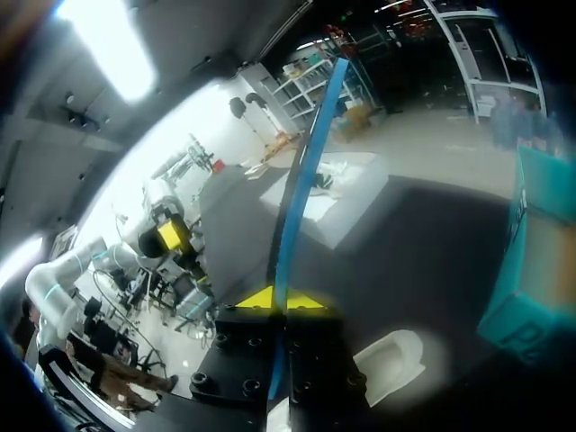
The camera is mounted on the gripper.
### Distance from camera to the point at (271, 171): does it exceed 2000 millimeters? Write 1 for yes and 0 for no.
0

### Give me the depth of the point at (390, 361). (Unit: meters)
Approximately 0.154 meters.

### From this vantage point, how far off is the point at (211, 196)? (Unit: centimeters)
Approximately 208.2 centimeters.

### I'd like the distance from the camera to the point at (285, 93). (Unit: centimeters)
Approximately 425.9 centimeters.

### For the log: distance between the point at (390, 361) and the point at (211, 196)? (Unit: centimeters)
Approximately 219.2 centimeters.

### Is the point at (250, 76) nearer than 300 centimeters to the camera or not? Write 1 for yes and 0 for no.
0

